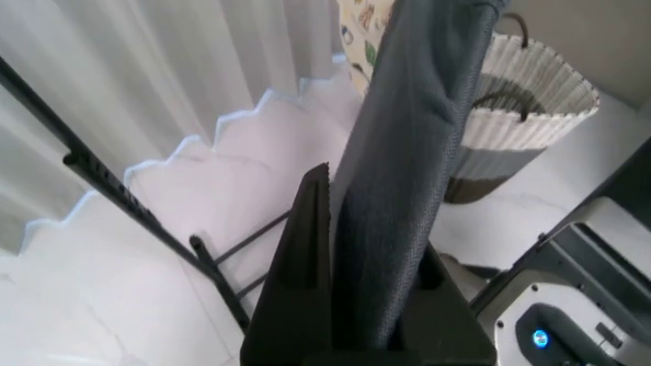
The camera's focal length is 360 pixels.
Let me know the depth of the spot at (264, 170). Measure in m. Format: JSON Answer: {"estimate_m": 1.40}
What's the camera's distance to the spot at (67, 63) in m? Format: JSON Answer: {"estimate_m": 0.99}
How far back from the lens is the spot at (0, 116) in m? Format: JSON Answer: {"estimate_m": 0.95}
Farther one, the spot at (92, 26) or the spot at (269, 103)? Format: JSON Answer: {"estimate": "spot at (269, 103)"}
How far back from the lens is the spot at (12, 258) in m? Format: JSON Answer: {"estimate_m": 1.22}
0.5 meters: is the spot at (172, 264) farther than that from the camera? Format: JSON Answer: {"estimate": true}
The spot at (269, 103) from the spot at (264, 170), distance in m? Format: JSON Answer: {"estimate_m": 0.34}
